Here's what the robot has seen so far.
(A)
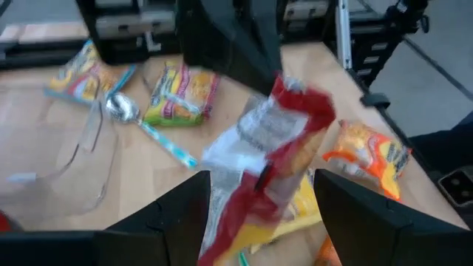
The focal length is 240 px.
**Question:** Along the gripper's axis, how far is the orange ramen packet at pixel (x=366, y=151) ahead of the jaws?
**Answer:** 198 mm more.

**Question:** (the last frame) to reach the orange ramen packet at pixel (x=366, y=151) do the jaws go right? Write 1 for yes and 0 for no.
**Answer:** 1

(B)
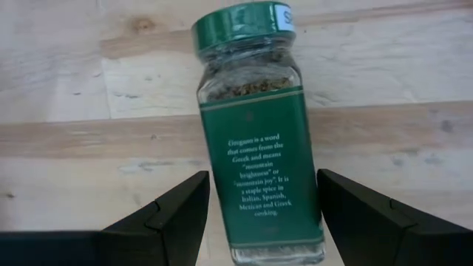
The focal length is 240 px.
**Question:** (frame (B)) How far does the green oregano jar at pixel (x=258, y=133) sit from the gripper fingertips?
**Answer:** Roughly 26 mm.

